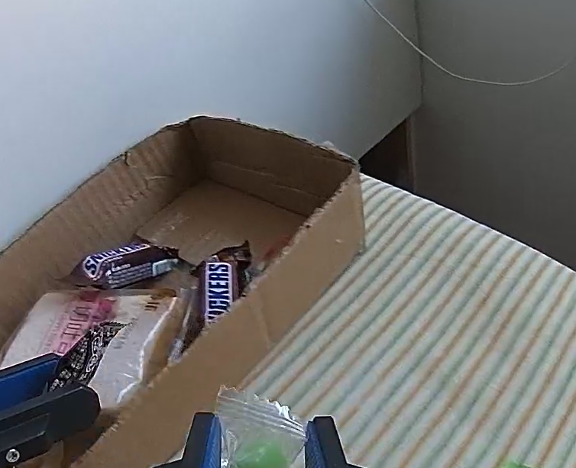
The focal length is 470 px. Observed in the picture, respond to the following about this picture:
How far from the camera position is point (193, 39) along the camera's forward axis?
0.357m

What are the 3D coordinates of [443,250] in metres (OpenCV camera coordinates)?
(0.098, 0.008, 0.287)

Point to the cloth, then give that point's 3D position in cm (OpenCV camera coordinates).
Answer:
(484, 363), at (10.4, 6.5, 22.5)

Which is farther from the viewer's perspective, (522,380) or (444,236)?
(444,236)

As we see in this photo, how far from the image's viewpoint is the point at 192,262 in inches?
12.21

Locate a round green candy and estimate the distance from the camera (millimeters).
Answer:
[259,463], 120 millimeters

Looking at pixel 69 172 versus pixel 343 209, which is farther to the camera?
pixel 69 172

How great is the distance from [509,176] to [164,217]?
0.497m

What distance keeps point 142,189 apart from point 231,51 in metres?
0.146

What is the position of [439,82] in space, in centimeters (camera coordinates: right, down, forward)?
(21.6, -22.1, 62.7)

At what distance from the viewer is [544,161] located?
22.17 inches

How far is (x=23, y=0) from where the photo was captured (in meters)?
0.242

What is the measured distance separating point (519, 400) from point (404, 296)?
9.1cm

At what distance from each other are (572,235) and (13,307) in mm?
666

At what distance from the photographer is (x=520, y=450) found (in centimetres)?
18.8

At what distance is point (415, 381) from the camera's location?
227mm

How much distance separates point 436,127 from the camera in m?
0.676

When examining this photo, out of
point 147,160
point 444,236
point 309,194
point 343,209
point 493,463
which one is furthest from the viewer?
point 147,160

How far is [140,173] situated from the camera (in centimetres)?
34.4
